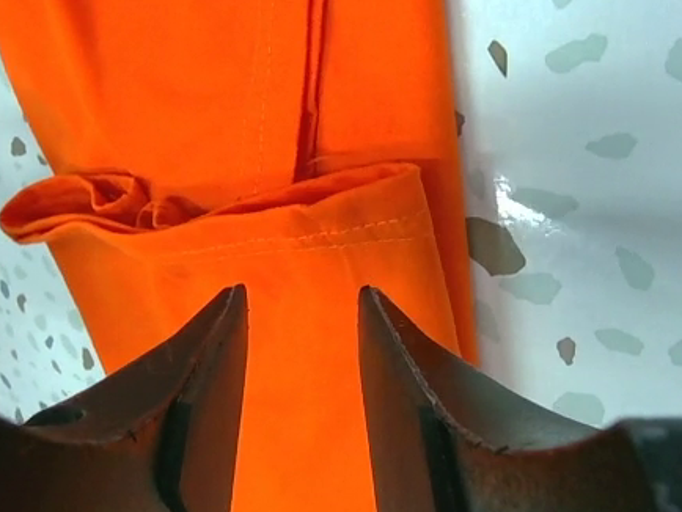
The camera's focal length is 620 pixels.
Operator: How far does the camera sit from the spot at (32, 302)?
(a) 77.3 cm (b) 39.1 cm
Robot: (b) 39.1 cm
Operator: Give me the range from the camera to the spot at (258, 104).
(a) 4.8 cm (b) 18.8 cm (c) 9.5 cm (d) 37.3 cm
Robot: (b) 18.8 cm
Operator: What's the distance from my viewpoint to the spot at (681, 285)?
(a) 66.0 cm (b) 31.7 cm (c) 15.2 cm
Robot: (c) 15.2 cm
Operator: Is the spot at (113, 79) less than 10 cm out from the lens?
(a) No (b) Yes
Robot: (a) No
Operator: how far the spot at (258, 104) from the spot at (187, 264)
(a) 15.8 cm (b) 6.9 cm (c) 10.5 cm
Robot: (b) 6.9 cm
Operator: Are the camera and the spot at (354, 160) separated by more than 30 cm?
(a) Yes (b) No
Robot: (b) No
